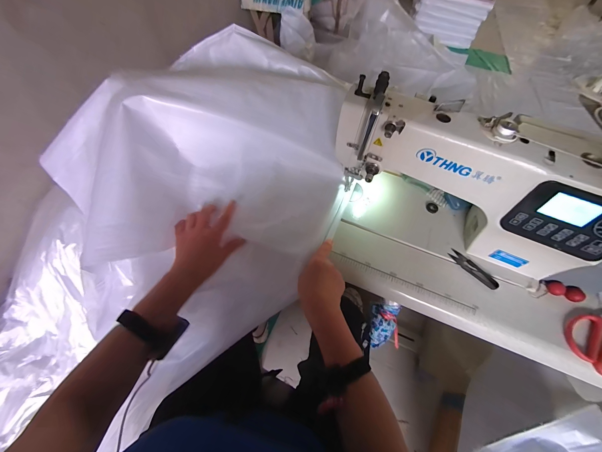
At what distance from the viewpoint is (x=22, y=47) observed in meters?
0.964

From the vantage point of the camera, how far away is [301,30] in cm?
181.2

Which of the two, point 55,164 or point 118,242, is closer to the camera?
point 118,242

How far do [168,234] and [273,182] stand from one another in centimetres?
22.9

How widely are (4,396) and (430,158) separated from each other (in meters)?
1.689

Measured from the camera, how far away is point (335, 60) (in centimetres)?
136.3

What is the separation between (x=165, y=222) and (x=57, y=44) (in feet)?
3.930

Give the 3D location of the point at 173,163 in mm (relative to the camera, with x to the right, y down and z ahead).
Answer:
(-234, -115, 479)

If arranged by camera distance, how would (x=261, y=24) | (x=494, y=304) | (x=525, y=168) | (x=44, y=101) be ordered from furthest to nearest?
(x=261, y=24) → (x=44, y=101) → (x=494, y=304) → (x=525, y=168)

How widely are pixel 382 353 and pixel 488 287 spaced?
0.793m

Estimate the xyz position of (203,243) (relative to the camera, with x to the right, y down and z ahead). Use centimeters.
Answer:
(-17.7, 3.2, 47.2)

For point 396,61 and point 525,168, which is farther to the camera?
point 396,61

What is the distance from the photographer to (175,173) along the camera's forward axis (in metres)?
0.485

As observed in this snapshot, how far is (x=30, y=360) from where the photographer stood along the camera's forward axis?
3.318 feet

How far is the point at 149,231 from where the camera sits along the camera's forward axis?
45.8 centimetres

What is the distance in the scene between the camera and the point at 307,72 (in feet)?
2.090

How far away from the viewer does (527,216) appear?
40.4 cm

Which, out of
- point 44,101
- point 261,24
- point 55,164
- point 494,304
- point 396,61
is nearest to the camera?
point 494,304

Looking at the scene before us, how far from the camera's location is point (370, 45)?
121.7cm

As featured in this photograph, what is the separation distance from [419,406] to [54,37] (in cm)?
204.2

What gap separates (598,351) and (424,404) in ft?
2.371

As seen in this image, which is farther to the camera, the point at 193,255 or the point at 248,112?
the point at 248,112

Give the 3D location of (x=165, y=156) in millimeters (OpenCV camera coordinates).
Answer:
(-242, -123, 465)
